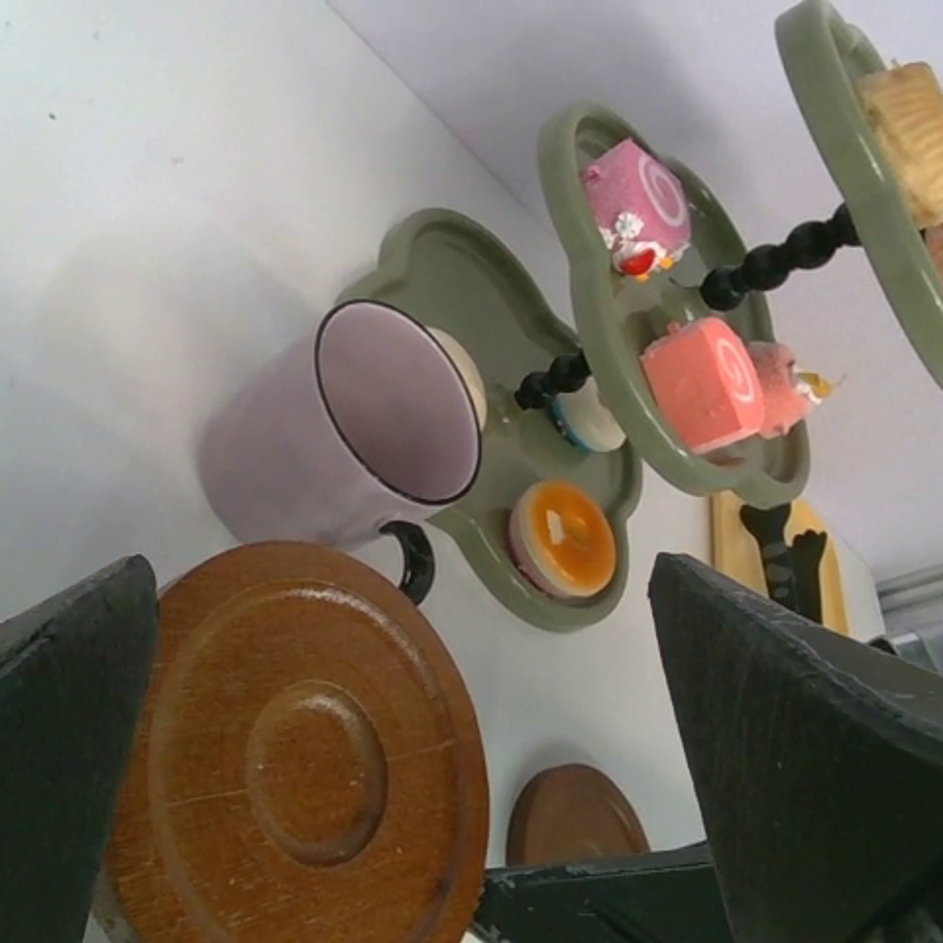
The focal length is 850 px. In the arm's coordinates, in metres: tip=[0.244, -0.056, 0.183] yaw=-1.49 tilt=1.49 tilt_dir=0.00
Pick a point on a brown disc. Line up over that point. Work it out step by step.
Brown disc: at (301, 816)
Where the gripper would land: (222, 660)
Gap right in the picture ≈ 0.028 m
Gap up in the picture ≈ -0.027 m
Picture right, in the arm's axes = (cos(yaw), sin(yaw)) = (cos(-1.49), sin(-1.49)) = (0.081, -0.997)
Picture up, in the arm's axes = (-sin(yaw), cos(yaw)) = (0.997, 0.081)
Move = gap right × picture right + gap up × picture up = 0.028 × (0.081, -0.997) + (-0.027) × (0.997, 0.081) = (-0.025, -0.030) m
Goal = tip + move = (0.244, -0.056) + (-0.025, -0.030) = (0.219, -0.086) m
Distance to move = √((-0.025)² + (-0.030)²) = 0.039 m
Lined up to begin with (within 0.02 m)? 0.039 ≥ 0.02, so no
